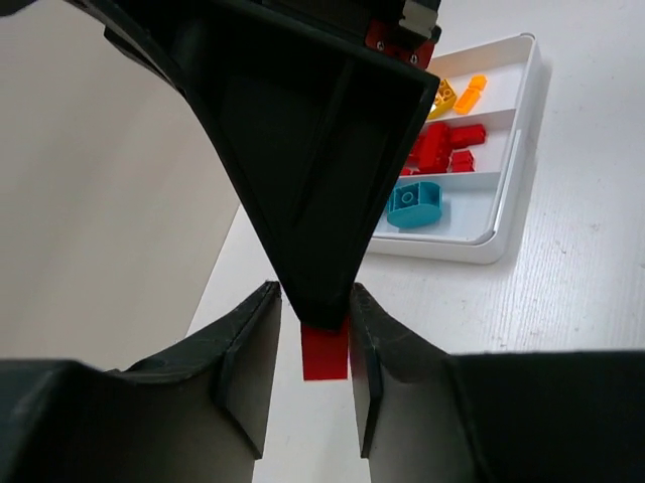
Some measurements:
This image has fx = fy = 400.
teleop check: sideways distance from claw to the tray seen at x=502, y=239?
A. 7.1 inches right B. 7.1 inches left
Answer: A.
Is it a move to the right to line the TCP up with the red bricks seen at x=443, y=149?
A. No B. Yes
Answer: B.
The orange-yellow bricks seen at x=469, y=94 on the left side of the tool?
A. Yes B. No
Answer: B.
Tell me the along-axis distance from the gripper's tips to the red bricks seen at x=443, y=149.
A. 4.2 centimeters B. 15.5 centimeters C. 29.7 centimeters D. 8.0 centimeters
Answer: C.
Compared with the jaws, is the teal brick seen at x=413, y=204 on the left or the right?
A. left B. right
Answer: B.
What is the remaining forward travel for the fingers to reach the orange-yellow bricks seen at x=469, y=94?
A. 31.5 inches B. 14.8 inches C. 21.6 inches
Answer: B.
